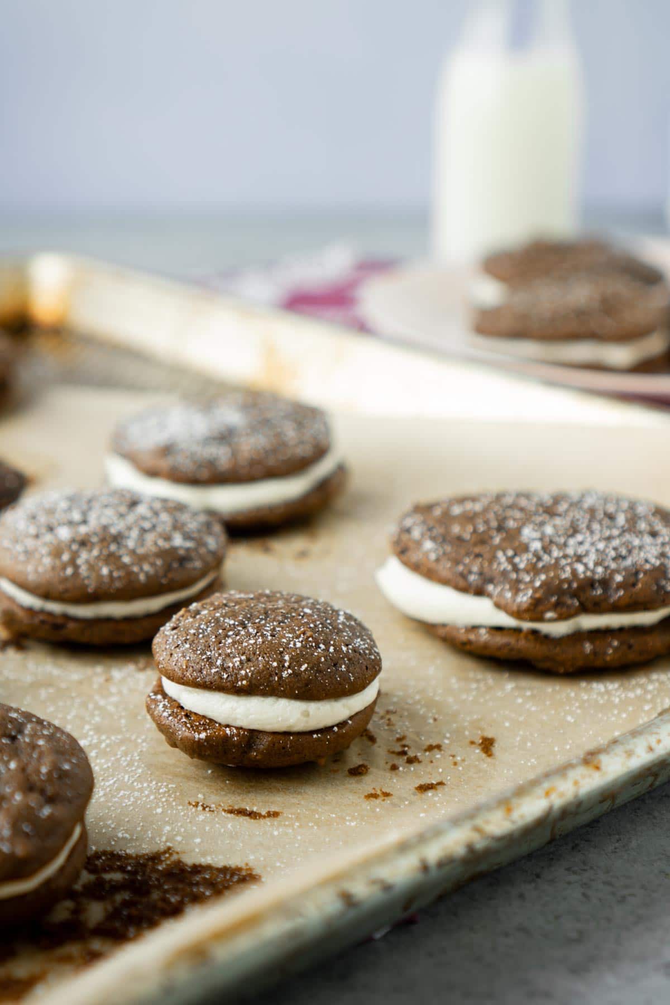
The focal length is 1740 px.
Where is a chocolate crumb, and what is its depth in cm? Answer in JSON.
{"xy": [235, 810], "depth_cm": 40.6}
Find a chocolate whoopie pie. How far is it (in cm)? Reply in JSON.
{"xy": [231, 456], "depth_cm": 53.8}
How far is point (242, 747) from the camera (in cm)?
41.2
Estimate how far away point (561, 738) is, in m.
0.43
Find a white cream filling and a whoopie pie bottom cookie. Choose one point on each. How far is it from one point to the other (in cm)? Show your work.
White cream filling: at (225, 491), depth ≈ 53.7 cm
Whoopie pie bottom cookie: at (263, 679), depth ≈ 41.2 cm
Difference in the image plane ≈ 4.9 cm
Depth difference = 53.7 - 41.2 = 12.5 cm
Total distance = √(difference in the image plane² + depth difference²) = √(4.9² + 12.5²) = 13.4 cm
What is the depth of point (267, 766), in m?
0.41
